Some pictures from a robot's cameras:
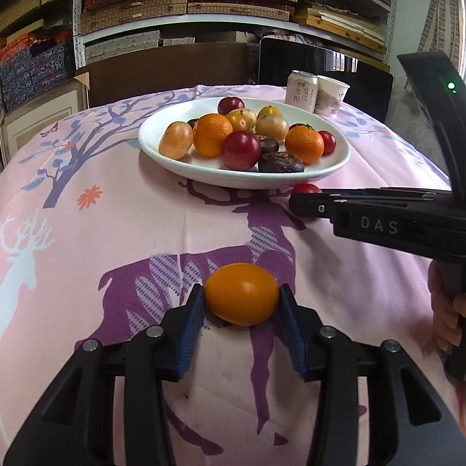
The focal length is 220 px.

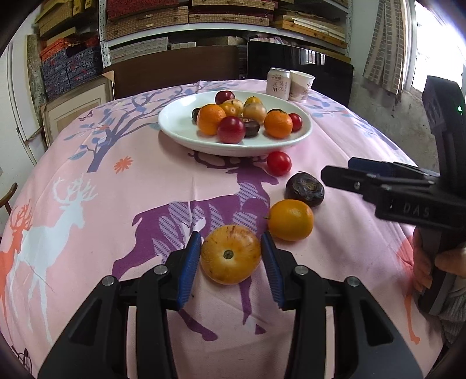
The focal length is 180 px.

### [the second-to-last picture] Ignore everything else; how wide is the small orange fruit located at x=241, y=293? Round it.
4 centimeters

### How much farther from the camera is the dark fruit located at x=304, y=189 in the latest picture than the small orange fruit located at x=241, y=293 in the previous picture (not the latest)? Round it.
7 centimeters

